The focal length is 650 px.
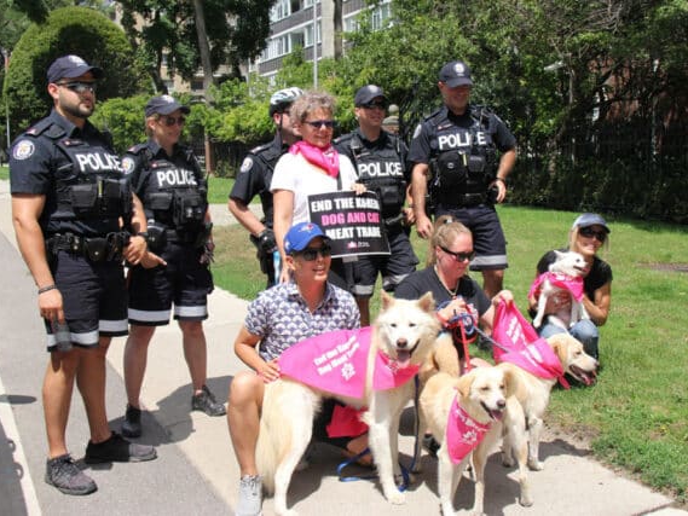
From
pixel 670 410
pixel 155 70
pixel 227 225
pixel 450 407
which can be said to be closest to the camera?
pixel 450 407

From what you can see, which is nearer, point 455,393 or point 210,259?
point 455,393

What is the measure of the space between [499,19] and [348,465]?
14.4m

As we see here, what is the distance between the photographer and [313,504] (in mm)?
3486

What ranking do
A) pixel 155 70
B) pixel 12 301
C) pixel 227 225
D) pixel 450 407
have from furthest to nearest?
pixel 155 70, pixel 227 225, pixel 12 301, pixel 450 407

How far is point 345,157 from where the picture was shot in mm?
4446

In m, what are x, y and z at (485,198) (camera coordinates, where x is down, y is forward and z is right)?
(-0.48, 5.30, 1.15)

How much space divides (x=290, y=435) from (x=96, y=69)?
2287 millimetres

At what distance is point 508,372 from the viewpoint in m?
3.09

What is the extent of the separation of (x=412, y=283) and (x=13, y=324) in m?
5.52

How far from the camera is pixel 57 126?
369 cm

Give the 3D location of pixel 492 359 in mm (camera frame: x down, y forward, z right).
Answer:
(831, 5331, 1218)

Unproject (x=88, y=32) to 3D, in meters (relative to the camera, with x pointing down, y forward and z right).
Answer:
(-14.79, 43.24, -16.67)

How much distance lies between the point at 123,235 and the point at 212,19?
36.3 metres

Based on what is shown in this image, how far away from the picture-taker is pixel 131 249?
13.1 ft

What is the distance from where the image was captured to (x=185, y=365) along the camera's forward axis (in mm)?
6026

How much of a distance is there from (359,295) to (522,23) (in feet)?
41.3

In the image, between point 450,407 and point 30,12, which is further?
point 30,12

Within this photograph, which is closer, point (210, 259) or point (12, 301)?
point (210, 259)

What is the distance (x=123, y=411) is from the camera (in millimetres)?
4937

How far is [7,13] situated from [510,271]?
61988mm

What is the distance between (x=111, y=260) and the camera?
12.6 feet

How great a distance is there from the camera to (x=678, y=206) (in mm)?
13871
